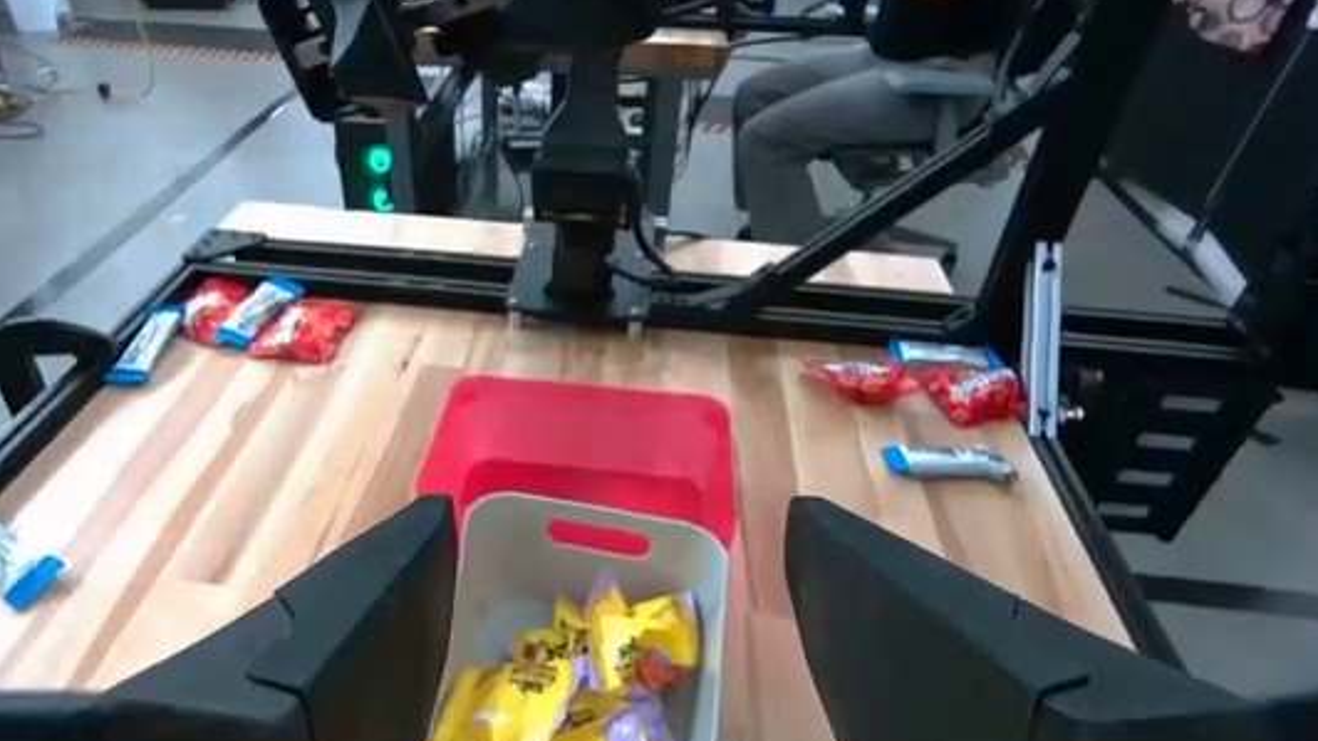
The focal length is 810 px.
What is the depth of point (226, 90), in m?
3.866
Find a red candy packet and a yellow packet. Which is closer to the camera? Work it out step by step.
Red candy packet: at (868, 382), depth ≈ 64.4 cm
Yellow packet: at (506, 705), depth ≈ 39.1 cm
Depths: 39.1 < 64.4
Closer: yellow packet
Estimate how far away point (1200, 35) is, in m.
2.786
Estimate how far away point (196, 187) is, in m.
3.003
